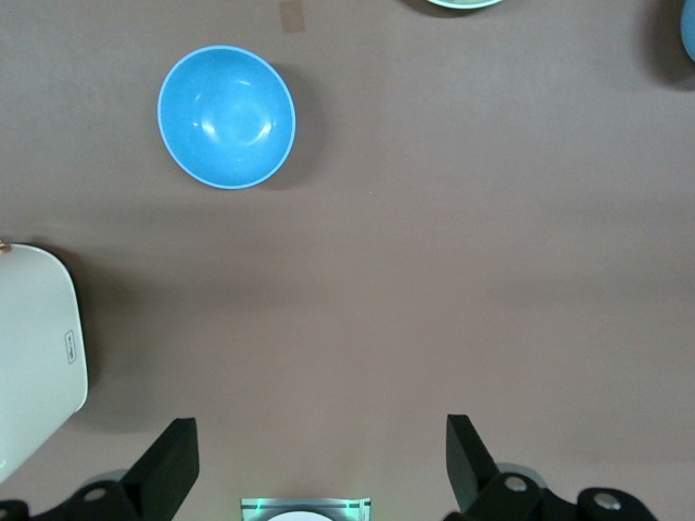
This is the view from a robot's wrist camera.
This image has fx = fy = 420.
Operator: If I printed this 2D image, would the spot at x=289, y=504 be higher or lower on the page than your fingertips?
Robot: lower
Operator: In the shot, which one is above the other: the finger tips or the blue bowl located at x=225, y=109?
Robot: the blue bowl located at x=225, y=109
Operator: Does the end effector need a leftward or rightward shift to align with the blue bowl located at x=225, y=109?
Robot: left
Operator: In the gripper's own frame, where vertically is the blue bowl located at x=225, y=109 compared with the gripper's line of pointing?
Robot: up by 0.203 m
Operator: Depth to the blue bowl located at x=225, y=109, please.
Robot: 0.446 m
